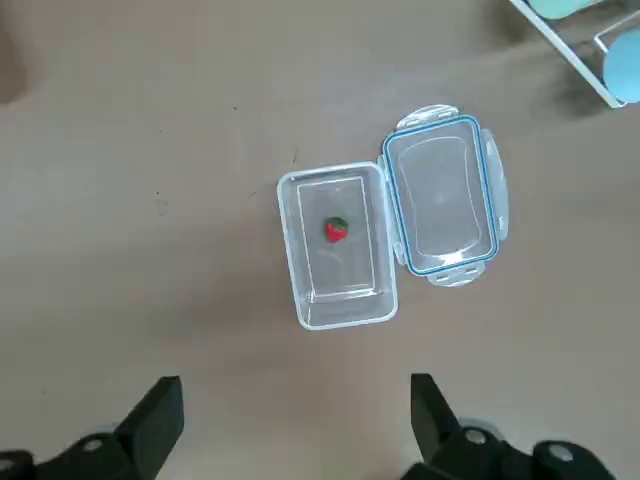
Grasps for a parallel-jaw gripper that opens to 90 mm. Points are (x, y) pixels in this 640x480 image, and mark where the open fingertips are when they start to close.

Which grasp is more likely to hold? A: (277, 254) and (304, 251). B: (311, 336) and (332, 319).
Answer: A

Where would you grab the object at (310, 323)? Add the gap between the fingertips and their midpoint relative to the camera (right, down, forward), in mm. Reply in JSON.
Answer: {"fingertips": [[280, 254], [301, 251]], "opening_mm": 27, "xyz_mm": [-39, 14, 503]}

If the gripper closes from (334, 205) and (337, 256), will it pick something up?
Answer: Yes

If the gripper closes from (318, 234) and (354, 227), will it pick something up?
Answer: Yes

